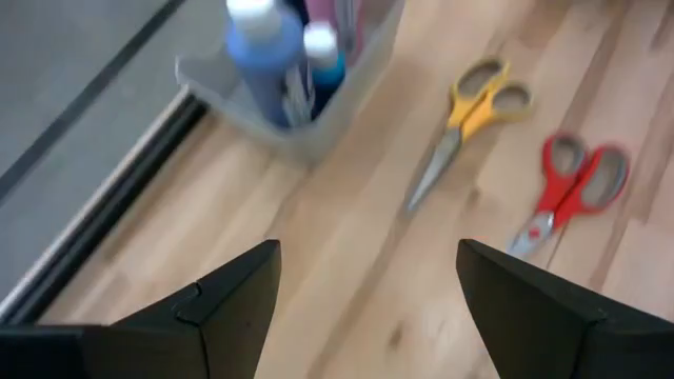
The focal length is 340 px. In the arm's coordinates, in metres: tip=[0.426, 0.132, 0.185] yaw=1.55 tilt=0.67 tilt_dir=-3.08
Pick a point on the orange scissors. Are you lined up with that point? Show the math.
Orange scissors: pixel (462, 114)
Going straight down, the gripper lands at: (367, 286)
Gap right in the picture ≈ 0.100 m
Gap up in the picture ≈ 0.165 m
Picture right, in the arm's axes = (cos(yaw), sin(yaw)) = (cos(1.55), sin(1.55)) = (0.021, 1.000)
Picture up, in the arm's axes = (-sin(yaw), cos(yaw)) = (-1.000, 0.021)
Move = gap right × picture right + gap up × picture up = 0.100 × (0.021, 1.000) + 0.165 × (-1.000, 0.021) = (-0.163, 0.103) m
New position = tip + move = (0.426, 0.132) + (-0.163, 0.103) = (0.263, 0.235) m
Length of the move = √((-0.163)² + 0.103²) = 0.193 m
Lined up (within 0.02 m)? 0.193 ≥ 0.02, so no
